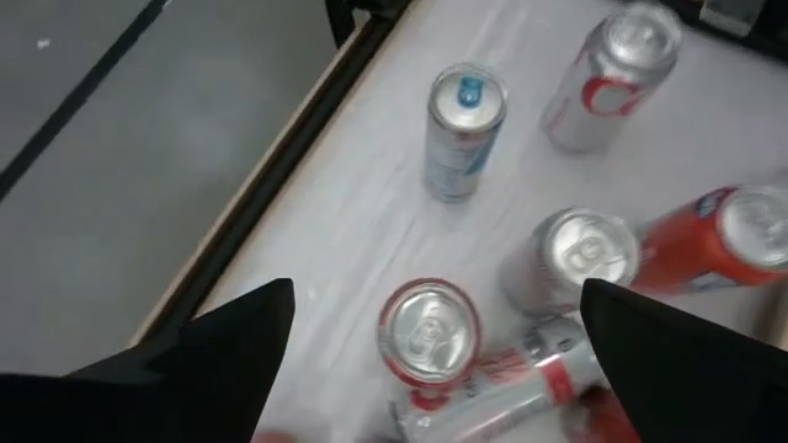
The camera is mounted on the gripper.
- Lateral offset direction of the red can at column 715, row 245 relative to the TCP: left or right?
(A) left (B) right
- B
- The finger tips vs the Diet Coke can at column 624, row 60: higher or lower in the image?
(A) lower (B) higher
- A
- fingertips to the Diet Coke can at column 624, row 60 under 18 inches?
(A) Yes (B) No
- A
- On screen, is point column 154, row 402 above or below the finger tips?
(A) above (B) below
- B
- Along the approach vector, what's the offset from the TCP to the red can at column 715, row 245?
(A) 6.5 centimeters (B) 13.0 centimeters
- B
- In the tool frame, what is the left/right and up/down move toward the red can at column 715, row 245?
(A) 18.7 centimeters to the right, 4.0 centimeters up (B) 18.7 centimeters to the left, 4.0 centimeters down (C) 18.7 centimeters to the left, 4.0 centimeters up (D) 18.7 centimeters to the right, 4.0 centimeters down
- D
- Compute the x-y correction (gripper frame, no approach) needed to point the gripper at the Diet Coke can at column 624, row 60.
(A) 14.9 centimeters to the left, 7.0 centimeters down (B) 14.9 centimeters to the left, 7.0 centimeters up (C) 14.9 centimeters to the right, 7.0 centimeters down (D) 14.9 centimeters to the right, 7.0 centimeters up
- D
